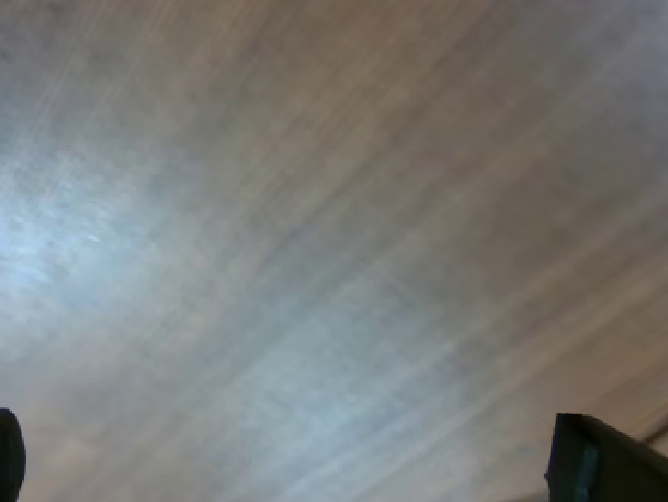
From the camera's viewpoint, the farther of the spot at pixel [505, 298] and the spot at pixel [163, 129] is the spot at pixel [505, 298].
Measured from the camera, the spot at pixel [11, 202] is 19 cm away.
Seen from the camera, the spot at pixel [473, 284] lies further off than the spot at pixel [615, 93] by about 4 cm.
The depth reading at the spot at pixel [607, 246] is 21 cm.
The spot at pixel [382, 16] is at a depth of 16 cm.
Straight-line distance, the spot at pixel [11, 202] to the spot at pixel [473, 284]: 17 cm.
